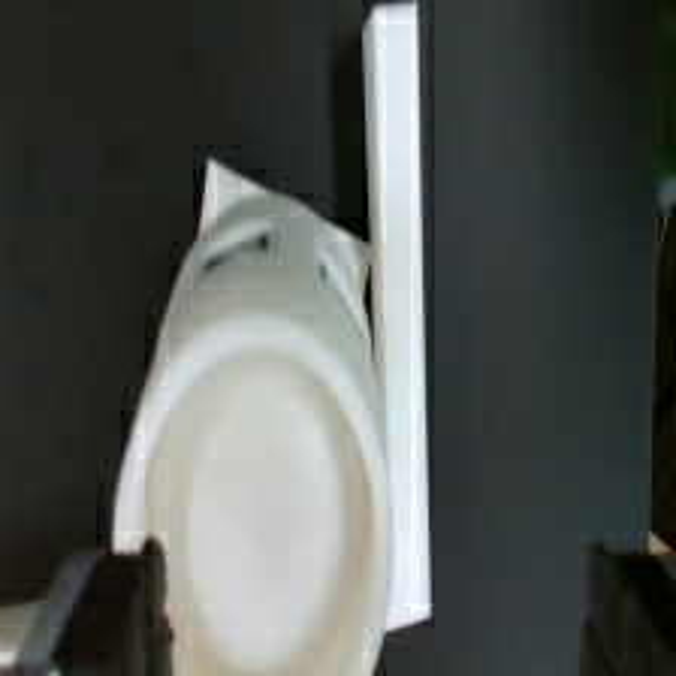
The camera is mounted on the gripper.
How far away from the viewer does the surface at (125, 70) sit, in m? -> 0.23m.
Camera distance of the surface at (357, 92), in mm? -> 248mm.
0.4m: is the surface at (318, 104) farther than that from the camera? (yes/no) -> No.
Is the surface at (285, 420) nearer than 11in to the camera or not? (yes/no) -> Yes.
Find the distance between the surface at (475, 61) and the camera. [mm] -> 254mm.
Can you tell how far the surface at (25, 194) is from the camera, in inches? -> 9in.
